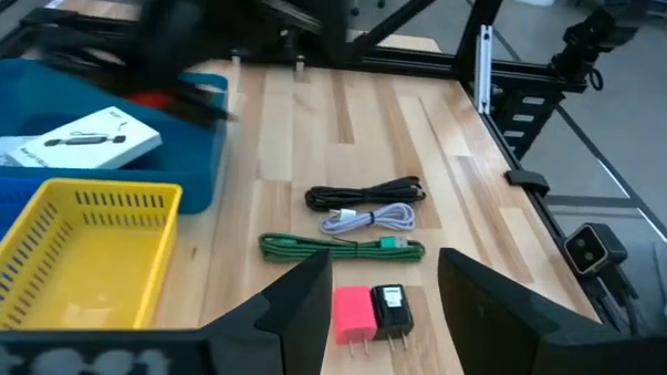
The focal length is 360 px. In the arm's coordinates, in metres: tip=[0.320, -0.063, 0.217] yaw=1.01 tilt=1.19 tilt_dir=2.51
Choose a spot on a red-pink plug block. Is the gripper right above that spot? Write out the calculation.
Red-pink plug block: pixel (355, 320)
Where the gripper would land: below the picture
Offset right in the picture ≈ 0.019 m
Offset up in the picture ≈ 0.085 m
Picture right, in the arm's axes = (cos(yaw), sin(yaw)) = (cos(1.01), sin(1.01)) = (0.532, 0.847)
Picture up, in the arm's axes = (-sin(yaw), cos(yaw)) = (-0.847, 0.532)
Move = offset right × picture right + offset up × picture up = 0.019 × (0.532, 0.847) + 0.085 × (-0.847, 0.532) = (-0.062, 0.061) m
Target = tip + move = (0.320, -0.063) + (-0.062, 0.061) = (0.258, -0.002) m
Distance to move = √((-0.062)² + 0.061²) = 0.087 m
Lined up (within 0.02 m)? 0.087 ≥ 0.02, so no
